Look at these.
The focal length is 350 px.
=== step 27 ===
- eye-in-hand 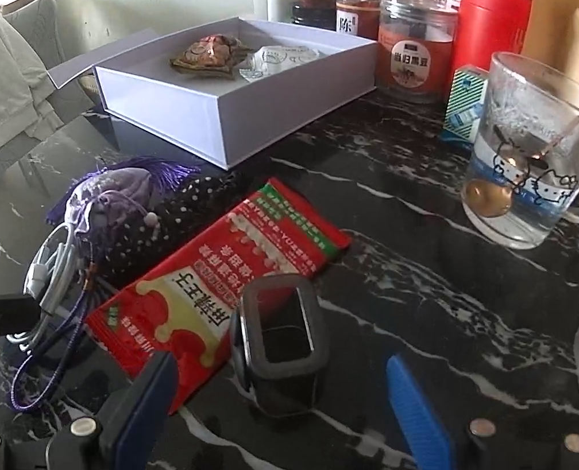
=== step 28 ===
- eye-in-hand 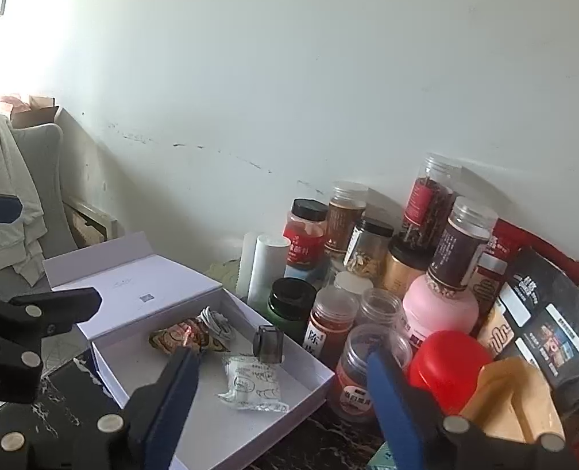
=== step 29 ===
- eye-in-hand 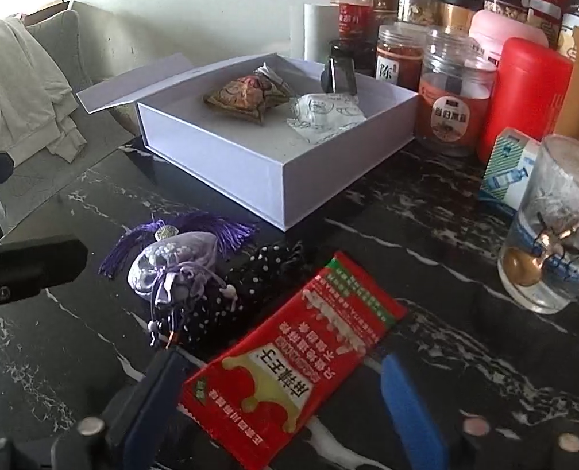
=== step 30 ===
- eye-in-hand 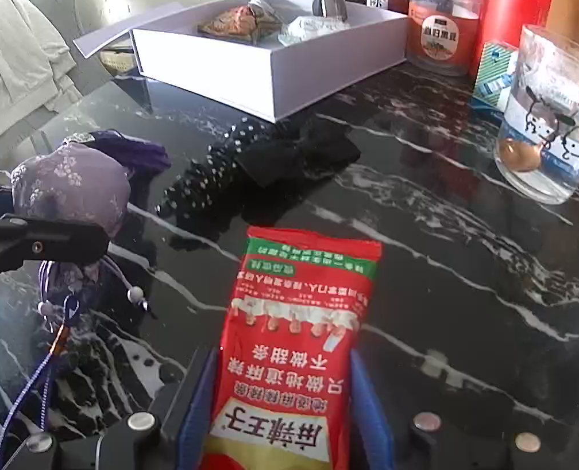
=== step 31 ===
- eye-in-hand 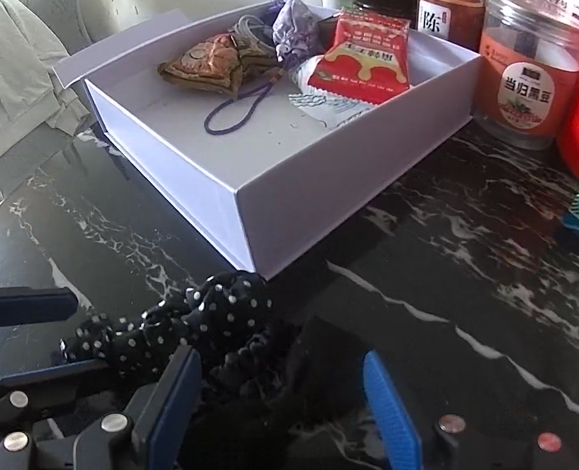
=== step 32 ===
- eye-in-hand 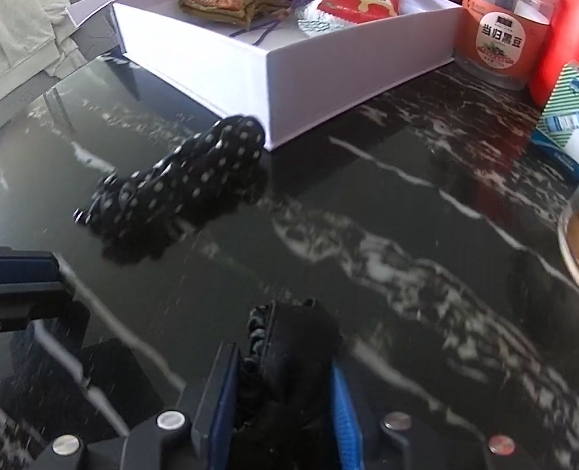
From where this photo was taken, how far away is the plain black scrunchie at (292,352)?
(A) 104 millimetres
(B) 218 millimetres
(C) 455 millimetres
A
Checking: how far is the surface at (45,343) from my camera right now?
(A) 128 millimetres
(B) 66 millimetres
A
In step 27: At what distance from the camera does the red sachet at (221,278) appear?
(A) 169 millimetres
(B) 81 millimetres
A
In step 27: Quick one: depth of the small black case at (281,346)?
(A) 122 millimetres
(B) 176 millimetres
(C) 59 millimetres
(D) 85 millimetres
A
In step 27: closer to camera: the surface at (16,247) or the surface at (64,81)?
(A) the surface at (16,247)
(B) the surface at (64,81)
A
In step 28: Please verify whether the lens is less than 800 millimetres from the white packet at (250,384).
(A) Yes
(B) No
A
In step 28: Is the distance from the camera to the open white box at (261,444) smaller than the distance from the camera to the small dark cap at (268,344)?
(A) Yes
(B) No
A
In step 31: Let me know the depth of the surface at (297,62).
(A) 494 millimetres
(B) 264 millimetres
B
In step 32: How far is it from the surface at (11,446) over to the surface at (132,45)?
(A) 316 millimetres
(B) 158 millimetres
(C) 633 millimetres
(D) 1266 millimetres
A
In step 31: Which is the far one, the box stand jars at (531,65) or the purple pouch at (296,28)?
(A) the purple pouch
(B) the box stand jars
A
